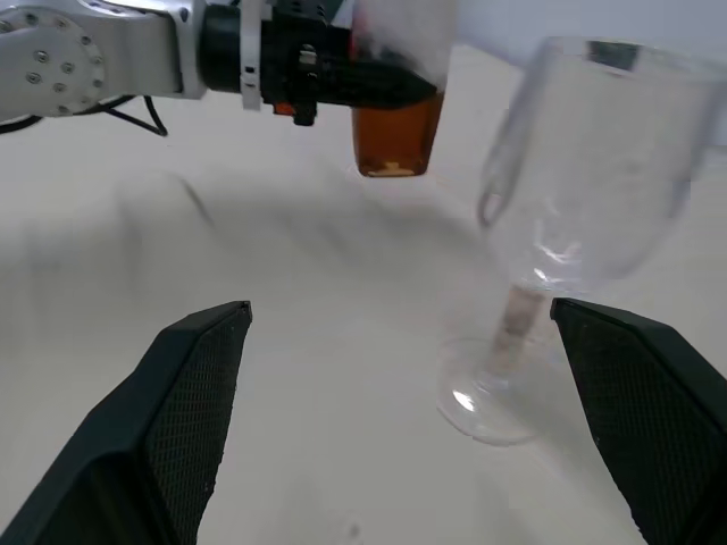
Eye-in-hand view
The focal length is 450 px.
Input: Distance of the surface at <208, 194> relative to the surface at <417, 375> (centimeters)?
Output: 23.8 cm.
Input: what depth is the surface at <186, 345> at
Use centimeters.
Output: 7.2 cm.
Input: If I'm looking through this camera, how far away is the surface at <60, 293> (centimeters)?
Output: 27.5 cm.
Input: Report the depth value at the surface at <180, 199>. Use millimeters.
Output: 369 mm.
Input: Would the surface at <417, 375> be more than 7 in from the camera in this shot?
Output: Yep.
